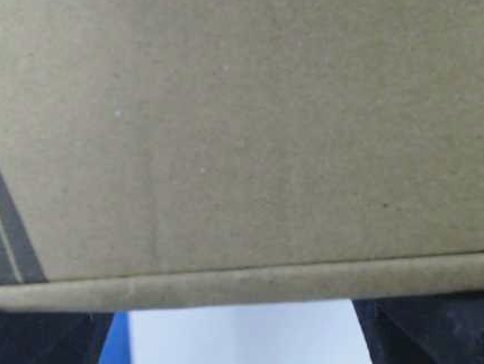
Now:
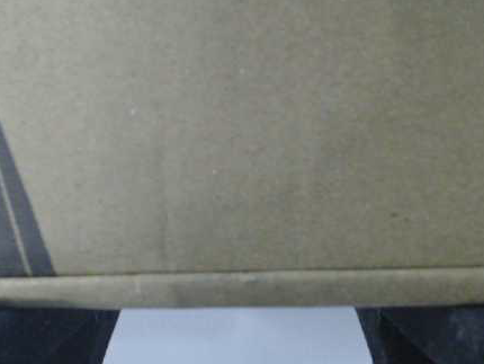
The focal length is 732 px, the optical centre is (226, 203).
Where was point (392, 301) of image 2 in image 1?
on the gripper
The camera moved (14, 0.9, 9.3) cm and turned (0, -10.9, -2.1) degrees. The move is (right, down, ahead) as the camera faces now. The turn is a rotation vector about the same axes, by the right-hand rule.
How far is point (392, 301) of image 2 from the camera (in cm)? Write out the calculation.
Match in image 1: it moves with the camera, so can't triangulate
Depth by eye ≈ 9.4 cm
